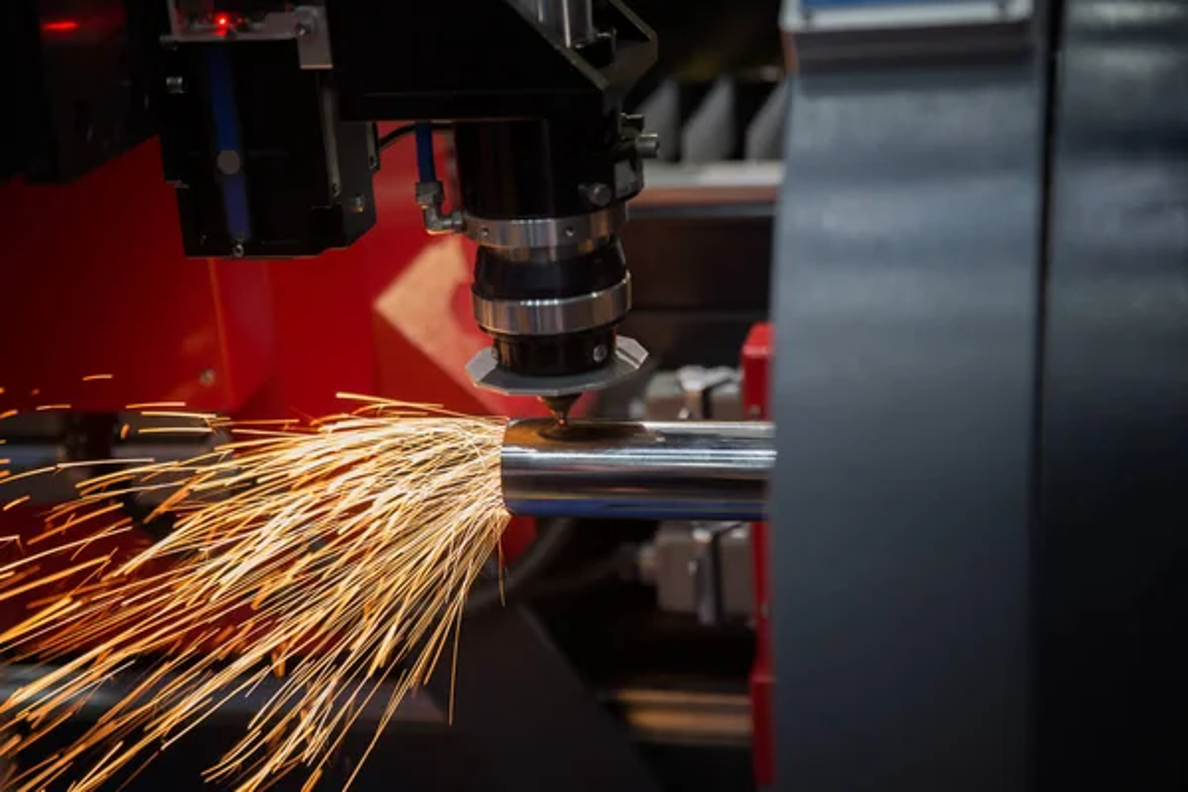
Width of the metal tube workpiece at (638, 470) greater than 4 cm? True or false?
True.

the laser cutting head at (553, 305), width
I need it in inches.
Around 3.3 in.

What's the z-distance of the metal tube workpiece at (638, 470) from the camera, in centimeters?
Around 122.9 cm.

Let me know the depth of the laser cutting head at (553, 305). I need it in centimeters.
Around 121.5 cm.

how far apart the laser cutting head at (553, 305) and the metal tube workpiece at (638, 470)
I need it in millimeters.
Around 100 mm.

